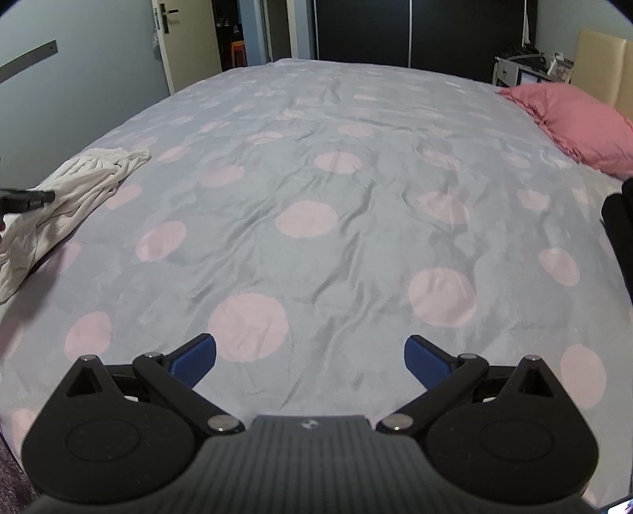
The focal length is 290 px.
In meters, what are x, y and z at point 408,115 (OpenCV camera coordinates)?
(0.218, -0.347, 0.586)

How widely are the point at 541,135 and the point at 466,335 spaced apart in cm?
73.1

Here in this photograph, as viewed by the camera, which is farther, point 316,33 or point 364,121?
point 316,33

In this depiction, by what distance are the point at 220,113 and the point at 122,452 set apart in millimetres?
789

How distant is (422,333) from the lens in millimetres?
228

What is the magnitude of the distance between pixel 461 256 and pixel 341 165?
227 millimetres

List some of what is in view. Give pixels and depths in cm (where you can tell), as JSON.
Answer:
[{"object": "pink pillow", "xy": [574, 123]}, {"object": "grey bedspread", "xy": [317, 237], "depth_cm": 31.1}]

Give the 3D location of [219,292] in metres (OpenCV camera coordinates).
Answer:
(-0.089, 0.025, 0.267)

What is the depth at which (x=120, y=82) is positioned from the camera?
119.2 cm

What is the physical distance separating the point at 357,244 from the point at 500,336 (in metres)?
0.170

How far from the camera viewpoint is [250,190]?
1.254 feet

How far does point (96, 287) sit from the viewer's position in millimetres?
276

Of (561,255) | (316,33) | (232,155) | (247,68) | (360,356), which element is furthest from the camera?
(316,33)

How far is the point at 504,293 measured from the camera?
9.73 inches

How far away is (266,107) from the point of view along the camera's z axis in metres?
0.659

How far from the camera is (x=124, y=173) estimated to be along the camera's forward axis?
447mm

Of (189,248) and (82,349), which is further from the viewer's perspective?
(189,248)

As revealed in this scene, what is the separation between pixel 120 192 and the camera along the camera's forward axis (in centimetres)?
42.5
